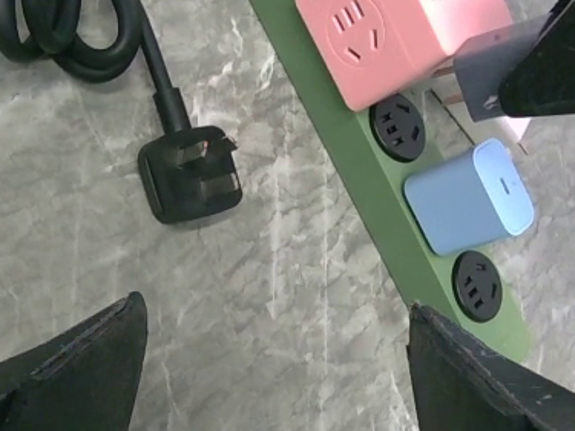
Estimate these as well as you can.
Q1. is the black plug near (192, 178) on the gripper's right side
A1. no

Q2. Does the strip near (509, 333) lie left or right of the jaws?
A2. right

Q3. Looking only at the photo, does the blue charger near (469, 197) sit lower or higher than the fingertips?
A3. higher

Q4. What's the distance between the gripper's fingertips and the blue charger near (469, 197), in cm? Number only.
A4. 14.2

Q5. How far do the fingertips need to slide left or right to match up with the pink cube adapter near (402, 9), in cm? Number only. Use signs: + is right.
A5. +4.4

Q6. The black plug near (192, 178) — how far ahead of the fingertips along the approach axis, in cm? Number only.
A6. 8.6

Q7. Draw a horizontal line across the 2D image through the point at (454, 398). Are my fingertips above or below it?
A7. above

